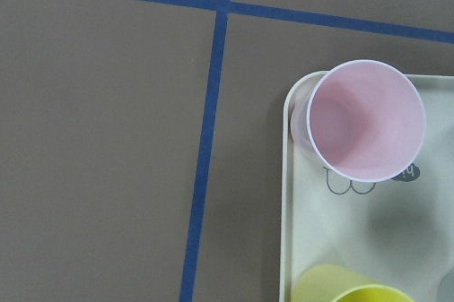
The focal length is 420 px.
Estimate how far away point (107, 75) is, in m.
0.33
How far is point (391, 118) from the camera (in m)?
0.29
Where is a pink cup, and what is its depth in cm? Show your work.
Pixel: (361, 120)
Endpoints: (316, 85), (415, 156)
Apparent span = sqrt((415 - 316)^2 + (156 - 85)^2) = 122 px
Real span ≈ 8.8 cm
Depth = focal length * real span / apparent span = 420 * 8.8 / 122 = 30.3 cm
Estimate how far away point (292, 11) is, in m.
0.35
